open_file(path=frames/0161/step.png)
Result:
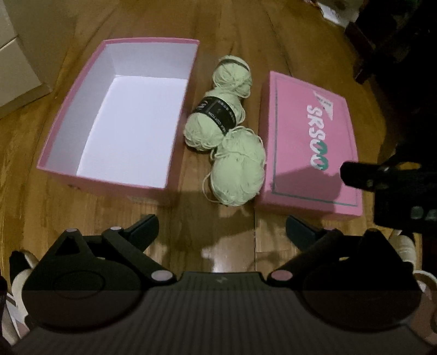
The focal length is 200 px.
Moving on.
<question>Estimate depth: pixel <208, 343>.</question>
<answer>3.8 centimetres</answer>
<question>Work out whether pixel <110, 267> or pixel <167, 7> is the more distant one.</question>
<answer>pixel <167, 7></answer>
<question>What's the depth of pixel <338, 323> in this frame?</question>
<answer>3.9 centimetres</answer>
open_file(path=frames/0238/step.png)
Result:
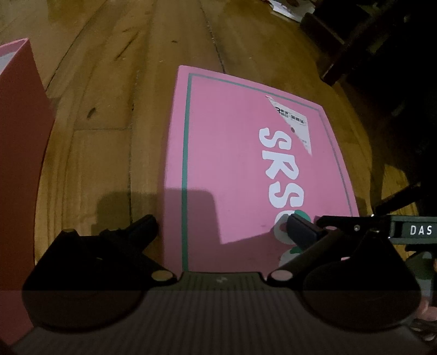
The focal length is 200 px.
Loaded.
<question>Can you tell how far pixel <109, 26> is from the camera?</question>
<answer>26.3 centimetres</answer>
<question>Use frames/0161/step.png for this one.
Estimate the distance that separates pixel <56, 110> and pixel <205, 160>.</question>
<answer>36.6 centimetres</answer>
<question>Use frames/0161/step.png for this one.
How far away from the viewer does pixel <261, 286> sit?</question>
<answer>5.9 centimetres</answer>
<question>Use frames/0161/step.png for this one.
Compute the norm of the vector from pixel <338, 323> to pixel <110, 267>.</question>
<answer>7.5 centimetres</answer>
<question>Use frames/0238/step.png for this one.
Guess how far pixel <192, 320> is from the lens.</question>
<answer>4.4 centimetres</answer>
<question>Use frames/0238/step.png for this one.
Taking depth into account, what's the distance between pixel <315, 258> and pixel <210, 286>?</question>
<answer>4.6 centimetres</answer>
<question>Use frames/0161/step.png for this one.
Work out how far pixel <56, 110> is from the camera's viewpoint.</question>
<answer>33.1 centimetres</answer>
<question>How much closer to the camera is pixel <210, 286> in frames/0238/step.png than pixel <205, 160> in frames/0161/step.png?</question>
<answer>27.1 centimetres</answer>
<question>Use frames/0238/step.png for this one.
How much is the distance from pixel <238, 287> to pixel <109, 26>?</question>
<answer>44.2 centimetres</answer>
